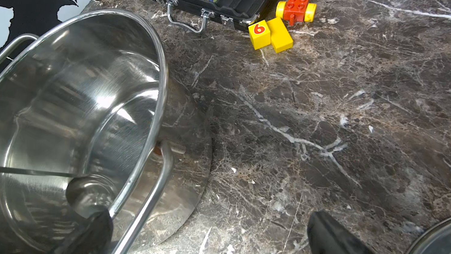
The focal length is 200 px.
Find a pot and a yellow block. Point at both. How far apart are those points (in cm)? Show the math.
Pot: pixel (86, 106), depth: about 33.3 cm
Yellow block: pixel (281, 41), depth: about 33.5 cm
Offset across the image: about 33.6 cm
Depth offset = 33.5 - 33.3 = 0.2 cm
Straight-line distance = sqrt(offset across the image^2 + depth offset^2) = sqrt(33.6^2 + 0.2^2) = 33.6 cm
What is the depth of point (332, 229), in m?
0.078
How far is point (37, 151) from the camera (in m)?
0.292
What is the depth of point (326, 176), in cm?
25.3
